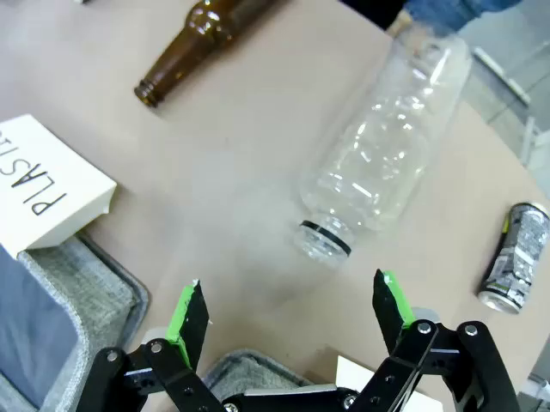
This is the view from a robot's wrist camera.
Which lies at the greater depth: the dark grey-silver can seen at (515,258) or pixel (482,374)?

dark grey-silver can seen at (515,258)

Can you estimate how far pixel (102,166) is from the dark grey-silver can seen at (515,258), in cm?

39.3

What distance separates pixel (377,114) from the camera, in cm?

27.7

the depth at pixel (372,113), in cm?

27.6

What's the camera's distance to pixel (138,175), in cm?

24.6

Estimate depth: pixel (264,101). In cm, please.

26.5

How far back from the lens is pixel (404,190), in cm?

27.2

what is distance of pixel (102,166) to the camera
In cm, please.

24.3

